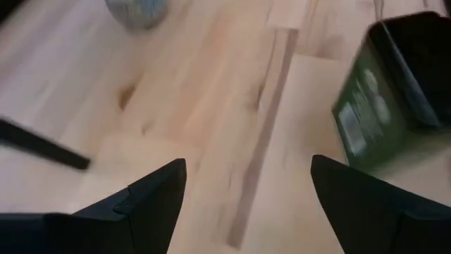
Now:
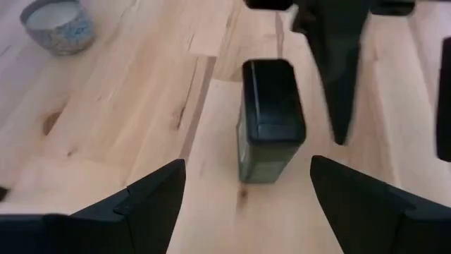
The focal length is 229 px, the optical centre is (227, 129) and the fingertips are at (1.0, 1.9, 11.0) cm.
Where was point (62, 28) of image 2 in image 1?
[139, 0]
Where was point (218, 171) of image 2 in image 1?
[303, 160]
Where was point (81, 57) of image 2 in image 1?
[154, 32]
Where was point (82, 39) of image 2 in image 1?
[156, 12]
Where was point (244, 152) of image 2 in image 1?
[361, 140]
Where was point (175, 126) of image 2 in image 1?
[253, 107]
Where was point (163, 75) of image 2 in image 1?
[238, 50]
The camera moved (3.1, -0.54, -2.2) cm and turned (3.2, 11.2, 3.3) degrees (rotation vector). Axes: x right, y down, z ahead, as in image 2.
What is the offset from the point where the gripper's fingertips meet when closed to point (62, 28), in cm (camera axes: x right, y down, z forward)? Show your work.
Match in image 1: (139, 0)
Lens distortion: small
With the camera's turn undone = (139, 0) rotated by (-3.2, -11.2, -3.3) degrees = (79, 11)
Disparity in x = 79 - 62 = 17 px
Pixels from centre = 79 - 227 = -148 px
Depth = (focal length * move right - pixels from centre * move ahead) / disparity = (229 * 3.1 - (-148) * (-2.2)) / 17 = (709.9 - 325.6) / 17 = 384.3 / 17 = 22.6 cm
Right of the camera ≈ -16.5 cm
Down from the camera ≈ -10.1 cm
Offset = (right, down, depth) - fingertips = (-16.5, -10.1, 22.6) - (1.0, 1.9, 11.0) = (-17.5, -12.0, 11.6) cm
Would closing now pinch that exact spot? no
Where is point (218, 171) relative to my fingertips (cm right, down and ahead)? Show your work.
Match in image 1: (303, 160)
Lens distortion: small
With the camera's turn undone = (303, 160) rotated by (-3.2, -11.2, -3.3) degrees = (258, 168)
Disparity in x = 258 - 218 = 40 px
Pixels from centre = 258 - 227 = 31 px
Depth = (focal length * move right - pixels from centre * move ahead) / disparity = (229 * 3.1 - 31 * (-2.2)) / 40 = (709.9 - (-68.2)) / 40 = 778.1 / 40 = 19.5 cm
Right of the camera = (x - centre x) * depth / focal length = (218 - 227) * 19.5 / 229 = -0.8 cm
Down from the camera = (y - centre y) * depth / focal length = (171 - 129) * 19.5 / 229 = 3.6 cm
Offset = (right, down, depth) - fingertips = (-0.8, 3.6, 19.5) - (1.0, 1.9, 11.0) = (-1.8, 1.7, 8.5) cm
Would closing now pinch that exact spot? no
